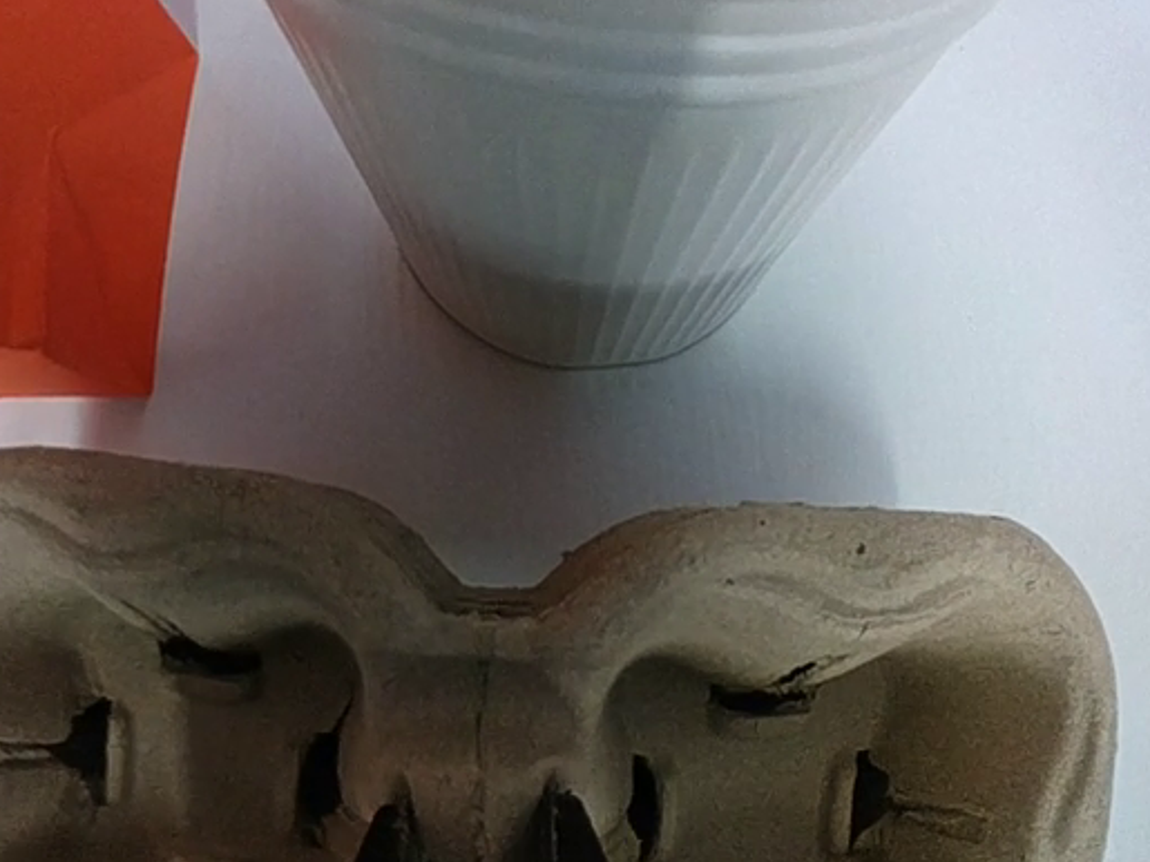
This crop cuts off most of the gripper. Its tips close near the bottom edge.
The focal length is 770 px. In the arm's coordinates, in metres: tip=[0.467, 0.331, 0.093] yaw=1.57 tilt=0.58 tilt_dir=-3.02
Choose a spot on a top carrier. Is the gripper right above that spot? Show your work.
Top carrier: at (481, 671)
Where the gripper would land: (481, 839)
Gap right in the picture ≈ 0.001 m
Gap up in the picture ≈ 0.025 m
Picture right, in the arm's axes = (cos(yaw), sin(yaw)) = (cos(1.57), sin(1.57)) = (0.001, 1.000)
Picture up, in the arm's axes = (-sin(yaw), cos(yaw)) = (-1.000, 0.001)
Move = gap right × picture right + gap up × picture up = 0.001 × (0.001, 1.000) + 0.025 × (-1.000, 0.001) = (-0.025, 0.001) m
Target = tip + move = (0.467, 0.331) + (-0.025, 0.001) = (0.442, 0.332) m
Distance to move = √((-0.025)² + 0.001²) = 0.025 m
Lined up (within 0.02 m)? 0.025 ≥ 0.02, so no
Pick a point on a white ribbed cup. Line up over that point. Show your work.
White ribbed cup: at (615, 135)
Where the gripper would land: (481, 839)
Gap right in the picture ≈ 0.018 m
Gap up in the picture ≈ 0.080 m
Picture right, in the arm's axes = (cos(yaw), sin(yaw)) = (cos(1.57), sin(1.57)) = (0.001, 1.000)
Picture up, in the arm's axes = (-sin(yaw), cos(yaw)) = (-1.000, 0.001)
Move = gap right × picture right + gap up × picture up = 0.018 × (0.001, 1.000) + 0.080 × (-1.000, 0.001) = (-0.080, 0.018) m
Target = tip + move = (0.467, 0.331) + (-0.080, 0.018) = (0.387, 0.349) m
Distance to move = √((-0.080)² + 0.018²) = 0.082 m
Already lined up (within 0.02 m)? 0.082 ≥ 0.02, so no
